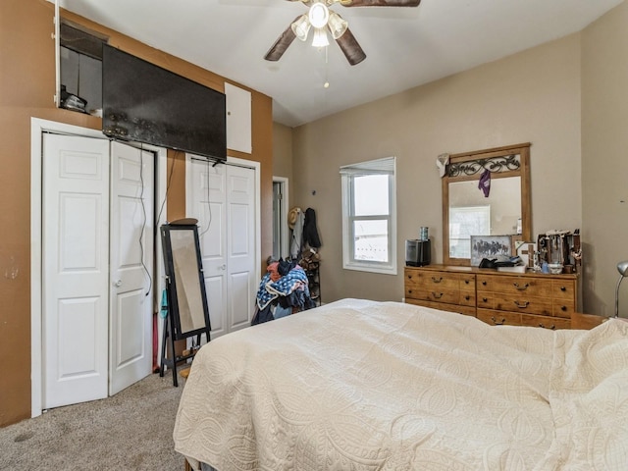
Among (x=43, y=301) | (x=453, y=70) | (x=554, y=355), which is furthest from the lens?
(x=453, y=70)

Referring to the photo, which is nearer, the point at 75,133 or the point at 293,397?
the point at 293,397

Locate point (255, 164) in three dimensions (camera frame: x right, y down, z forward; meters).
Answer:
(-0.70, -0.85, 3.75)

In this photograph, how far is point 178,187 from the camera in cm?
302

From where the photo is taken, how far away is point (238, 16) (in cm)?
245

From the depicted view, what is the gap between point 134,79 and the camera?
251 centimetres

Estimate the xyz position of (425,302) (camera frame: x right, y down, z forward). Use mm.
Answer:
(1115, 673, 3129)

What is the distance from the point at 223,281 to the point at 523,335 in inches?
109

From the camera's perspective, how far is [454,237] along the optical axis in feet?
11.0

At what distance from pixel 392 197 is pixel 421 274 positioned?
116cm

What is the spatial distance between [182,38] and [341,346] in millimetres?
2900

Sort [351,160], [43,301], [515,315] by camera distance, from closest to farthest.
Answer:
[43,301] < [515,315] < [351,160]

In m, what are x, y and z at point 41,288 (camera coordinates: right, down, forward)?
(-1.92, 0.38, 2.20)

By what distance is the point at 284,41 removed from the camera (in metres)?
2.14

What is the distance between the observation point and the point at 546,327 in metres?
2.46

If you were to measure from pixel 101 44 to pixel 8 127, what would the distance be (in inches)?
39.9

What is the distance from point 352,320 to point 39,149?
244 cm

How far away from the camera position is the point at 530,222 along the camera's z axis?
9.57ft

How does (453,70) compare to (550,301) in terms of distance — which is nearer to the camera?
(550,301)

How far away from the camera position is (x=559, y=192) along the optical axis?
2779 mm

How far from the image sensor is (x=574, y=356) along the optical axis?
1.12m

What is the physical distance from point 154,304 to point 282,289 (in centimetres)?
122

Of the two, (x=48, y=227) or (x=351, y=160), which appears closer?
(x=48, y=227)
